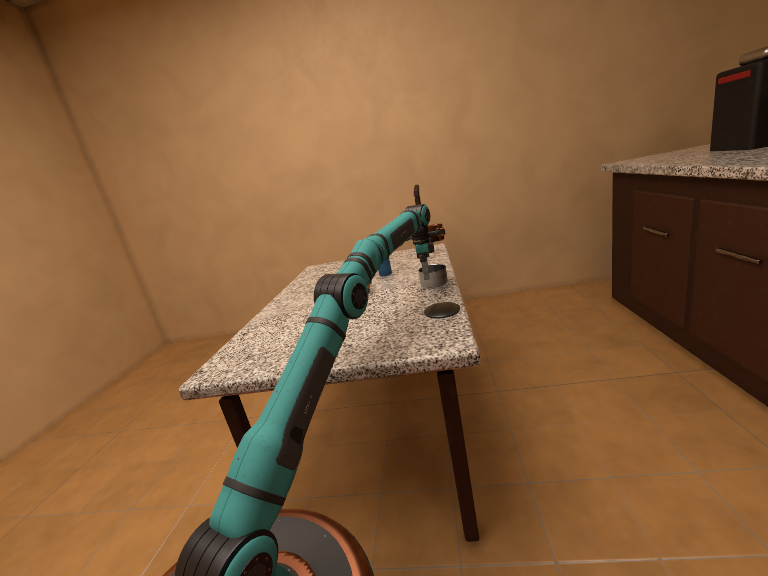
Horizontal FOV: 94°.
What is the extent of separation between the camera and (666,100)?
2.633 metres

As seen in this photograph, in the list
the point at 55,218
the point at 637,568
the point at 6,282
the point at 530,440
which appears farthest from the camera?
the point at 55,218

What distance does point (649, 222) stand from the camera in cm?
212.1

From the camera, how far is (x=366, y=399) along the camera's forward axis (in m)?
2.139

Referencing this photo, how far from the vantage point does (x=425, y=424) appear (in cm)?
183.8

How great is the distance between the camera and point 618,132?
107.48 inches

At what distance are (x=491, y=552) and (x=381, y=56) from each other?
3.065 m

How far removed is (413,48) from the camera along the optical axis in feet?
8.765

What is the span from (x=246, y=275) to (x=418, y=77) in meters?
2.273

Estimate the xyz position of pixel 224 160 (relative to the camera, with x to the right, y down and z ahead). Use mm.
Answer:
(-1371, -1096, 3073)

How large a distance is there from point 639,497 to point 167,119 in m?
3.888

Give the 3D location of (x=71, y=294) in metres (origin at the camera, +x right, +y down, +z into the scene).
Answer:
(-2.492, 0.052, 2.850)

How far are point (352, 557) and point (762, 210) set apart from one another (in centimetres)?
189.4

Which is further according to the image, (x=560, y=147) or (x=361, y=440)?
(x=560, y=147)

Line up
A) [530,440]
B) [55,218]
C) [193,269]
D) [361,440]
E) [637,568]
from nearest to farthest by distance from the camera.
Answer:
[637,568] < [530,440] < [361,440] < [55,218] < [193,269]

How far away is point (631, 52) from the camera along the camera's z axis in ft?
8.388

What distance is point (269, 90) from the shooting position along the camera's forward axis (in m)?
2.858

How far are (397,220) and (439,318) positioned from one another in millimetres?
355

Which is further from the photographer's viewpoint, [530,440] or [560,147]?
[560,147]

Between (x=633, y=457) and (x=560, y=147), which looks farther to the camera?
(x=560, y=147)

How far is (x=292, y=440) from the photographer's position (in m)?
0.733

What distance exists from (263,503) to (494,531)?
38.10 inches

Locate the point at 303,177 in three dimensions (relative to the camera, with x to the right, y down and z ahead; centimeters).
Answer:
(-68.9, -94.6, 305.9)
